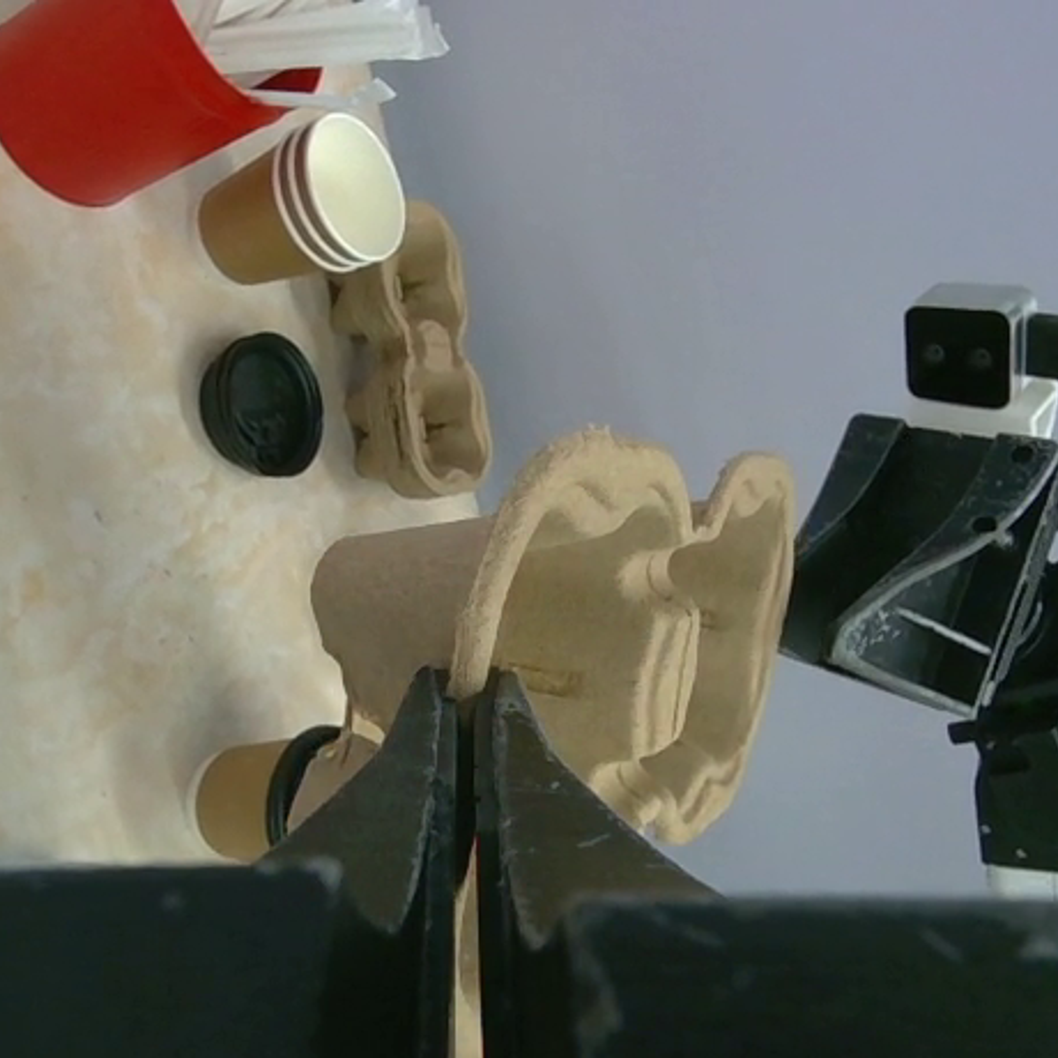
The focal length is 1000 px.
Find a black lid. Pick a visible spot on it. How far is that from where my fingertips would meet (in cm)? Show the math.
Where the fingertips would meet: pixel (469, 682), depth ≈ 14.9 cm
Black lid: pixel (261, 380), depth ≈ 64.8 cm
Forward = object depth - fingertip depth = 64.8 - 14.9 = 49.9 cm
Right of the fingertips ≈ -13.6 cm
Down from the fingertips ≈ -13.1 cm
Total distance = √(forward² + right² + down²) = √(49.9² + (-13.6)² + (-13.1)²) = 53.4 cm
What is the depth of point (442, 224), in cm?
74.6
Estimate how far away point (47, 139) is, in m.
0.522
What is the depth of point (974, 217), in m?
0.688
